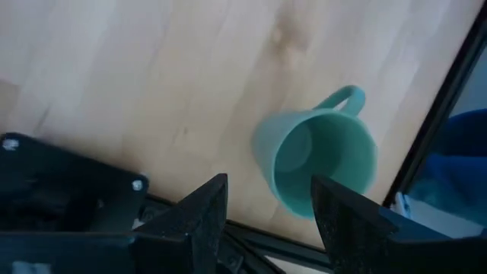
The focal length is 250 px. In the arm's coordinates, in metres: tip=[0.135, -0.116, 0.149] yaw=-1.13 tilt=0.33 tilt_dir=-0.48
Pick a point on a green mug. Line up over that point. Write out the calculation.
Green mug: pixel (319, 159)
Spot straight below the gripper: (214, 135)
Gap right in the picture ~ 0.106 m
Gap up in the picture ~ -0.024 m
Picture right, in the arm's axes = (cos(yaw), sin(yaw)) = (cos(-1.13), sin(-1.13)) = (0.427, -0.904)
Picture up, in the arm's axes = (-sin(yaw), cos(yaw)) = (0.904, 0.427)
Move = gap right * picture right + gap up * picture up = 0.106 * (0.427, -0.904) + (-0.024) * (0.904, 0.427) = (0.024, -0.106) m
Goal = tip + move = (0.135, -0.116) + (0.024, -0.106) = (0.159, -0.222) m
Length of the move = sqrt(0.024**2 + (-0.106)**2) = 0.109 m
Lined up already (within 0.02 m)? 0.109 >= 0.02, so no
